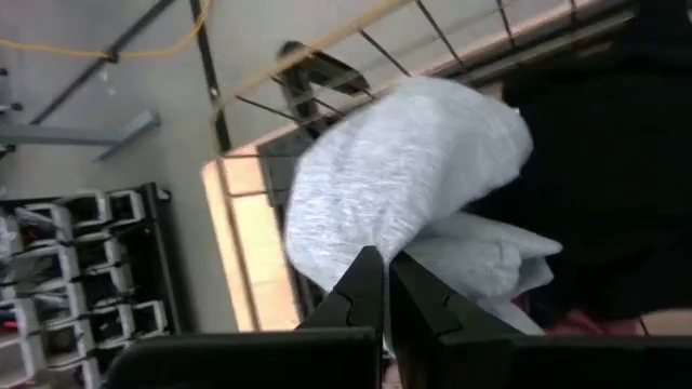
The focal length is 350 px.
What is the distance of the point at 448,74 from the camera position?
10.21 inches

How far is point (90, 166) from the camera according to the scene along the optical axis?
223.7 cm

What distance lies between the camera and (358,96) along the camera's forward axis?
288mm

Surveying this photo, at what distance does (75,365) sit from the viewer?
4.610 ft

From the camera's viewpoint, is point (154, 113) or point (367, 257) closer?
point (367, 257)

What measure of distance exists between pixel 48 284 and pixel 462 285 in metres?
1.814

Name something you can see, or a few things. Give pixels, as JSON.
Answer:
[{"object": "pale grey cloth", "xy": [400, 185]}]

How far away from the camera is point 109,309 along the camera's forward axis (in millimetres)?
1522

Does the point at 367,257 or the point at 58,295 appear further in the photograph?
the point at 58,295

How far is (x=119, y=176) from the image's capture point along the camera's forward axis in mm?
2065

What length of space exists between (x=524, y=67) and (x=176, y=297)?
1851 mm

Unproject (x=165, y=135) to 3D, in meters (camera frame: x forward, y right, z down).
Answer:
(1.781, -0.935, -0.319)

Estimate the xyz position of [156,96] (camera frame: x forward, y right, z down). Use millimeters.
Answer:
(1795, -994, -523)

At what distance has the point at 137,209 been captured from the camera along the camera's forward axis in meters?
1.669

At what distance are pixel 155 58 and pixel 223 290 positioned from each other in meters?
1.216

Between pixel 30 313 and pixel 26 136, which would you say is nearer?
pixel 30 313

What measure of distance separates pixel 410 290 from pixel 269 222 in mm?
289

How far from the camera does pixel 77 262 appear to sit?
1471 mm
